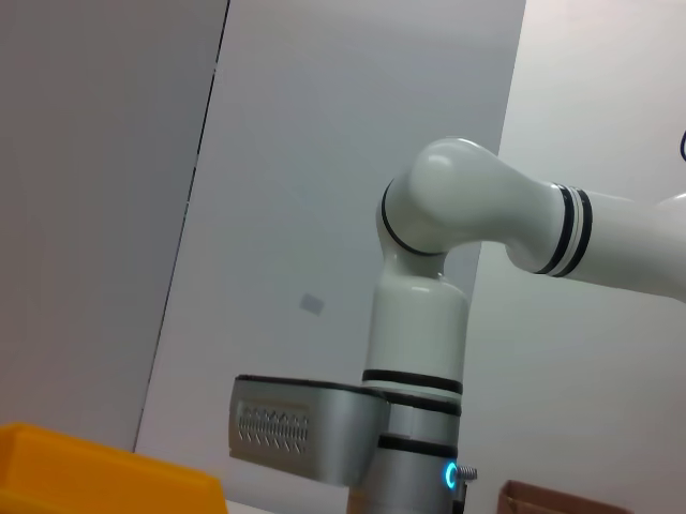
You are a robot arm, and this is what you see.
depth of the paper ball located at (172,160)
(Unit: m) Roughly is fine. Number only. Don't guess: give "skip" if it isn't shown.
skip
camera to the surface at (497,353) distance pls
(Unit: m) Roughly is fine. Number only.
2.7
Find the yellow bin and give the pixel. Don't guess: give "skip" if it isn't shown.
(98,475)
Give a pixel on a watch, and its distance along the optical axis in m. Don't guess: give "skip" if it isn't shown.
skip
Estimate the distance that separates the surface at (610,19) and the surface at (172,438). (Unit: m) Roughly is fine. Number only.
2.5
